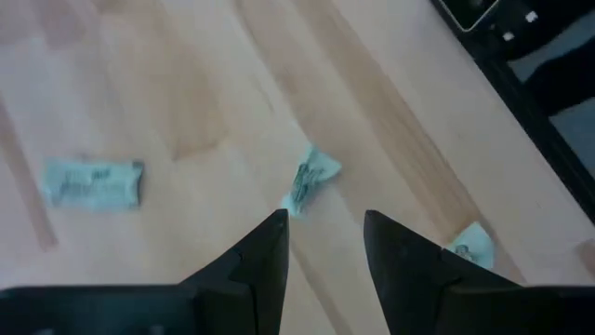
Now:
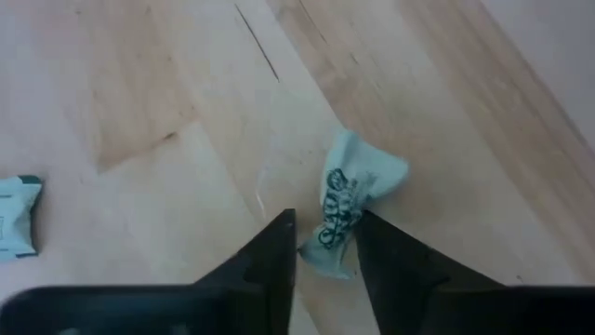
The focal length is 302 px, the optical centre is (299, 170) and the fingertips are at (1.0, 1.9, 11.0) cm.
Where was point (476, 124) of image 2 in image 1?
[380, 143]
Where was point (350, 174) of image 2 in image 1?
[311, 167]
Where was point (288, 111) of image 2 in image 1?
[280, 132]
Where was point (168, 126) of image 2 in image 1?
[213, 136]
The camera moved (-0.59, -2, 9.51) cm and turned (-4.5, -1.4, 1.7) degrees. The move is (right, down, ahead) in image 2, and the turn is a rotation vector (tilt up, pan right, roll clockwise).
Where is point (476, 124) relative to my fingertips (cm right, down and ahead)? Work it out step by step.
Same point in image 1: (380, 143)
Lens distortion: small
Corrected for the turn = (380, 143) rotated by (4.5, 1.4, -1.7) degrees = (388, 116)
Shift in x = 388 - 476 = -88 px
Pixels from centre = 388 - 299 = 89 px
Depth = (focal length * move right - pixels from centre * move ahead) / shift = (302 * (-0.59) - 89 * 9.51) / (-88) = (-178.18 - 846.39) / (-88) = -1024.57 / (-88) = 11.6 cm
Right of the camera = (x - centre x) * depth / focal length = (476 - 299) * 11.6 / 302 = 6.8 cm
Down from the camera = (y - centre y) * depth / focal length = (124 - 170) * 11.6 / 302 = -1.8 cm
Offset = (right, down, depth) - fingertips = (6.8, -1.8, 11.6) - (1.0, 1.9, 11.0) = (5.8, -3.7, 0.6) cm
Between the fingers? no
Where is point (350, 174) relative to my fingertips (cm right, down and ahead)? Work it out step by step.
Same point in image 1: (311, 167)
Lens distortion: small
Corrected for the turn = (311, 167) rotated by (4.5, 1.4, -1.7) degrees = (318, 143)
Shift in x = 318 - 350 = -32 px
Pixels from centre = 318 - 299 = 19 px
Depth = (focal length * move right - pixels from centre * move ahead) / shift = (302 * (-0.59) - 19 * 9.51) / (-32) = (-178.18 - 180.69) / (-32) = -358.87 / (-32) = 11.2 cm
Right of the camera = (x - centre x) * depth / focal length = (350 - 299) * 11.2 / 302 = 1.9 cm
Down from the camera = (y - centre y) * depth / focal length = (174 - 170) * 11.2 / 302 = 0.1 cm
Offset = (right, down, depth) - fingertips = (1.9, 0.1, 11.2) - (1.0, 1.9, 11.0) = (0.9, -1.8, 0.2) cm
Between the fingers? maybe
